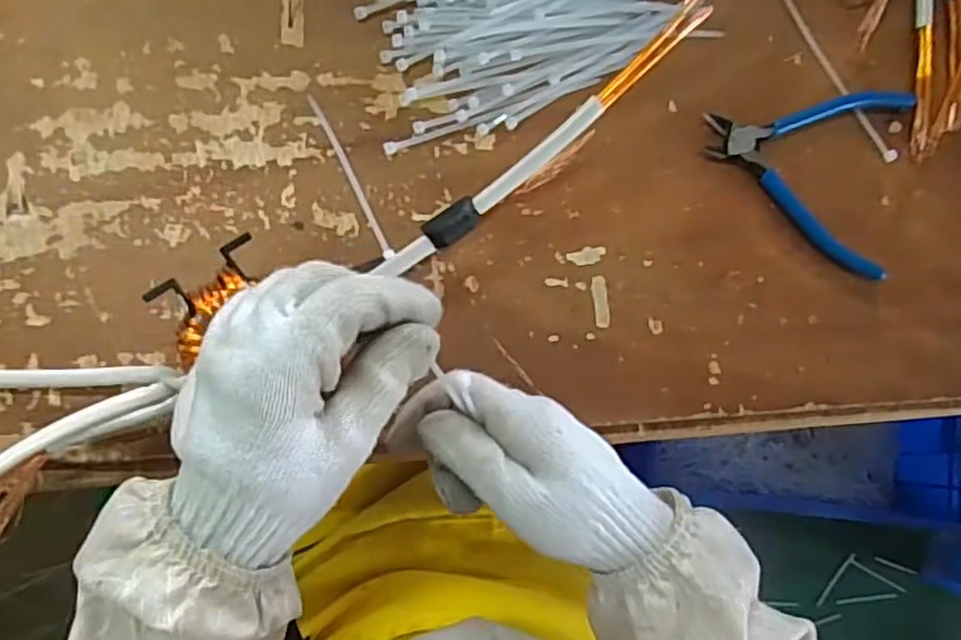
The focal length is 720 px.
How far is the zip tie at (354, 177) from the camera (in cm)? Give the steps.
Opposite edges: (310, 94), (390, 258)
Actual size parallel to the image plane ≈ 11.0 cm
Size in the image = √((390 − 310)² + (258 − 94)²) = 182 px
Distance from the camera = focal length × actual size ÷ size in the image = 720 × 11.0 ÷ 182 = 43.5 cm
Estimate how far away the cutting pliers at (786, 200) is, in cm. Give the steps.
Opposite edges: (705, 115), (899, 114)
Actual size parallel to the image plane ≈ 12.7 cm
Size in the image = √((899 − 705)² + (115 − 114)²) = 194 px
Distance from the camera = focal length × actual size ÷ size in the image = 720 × 12.7 ÷ 194 = 47.1 cm
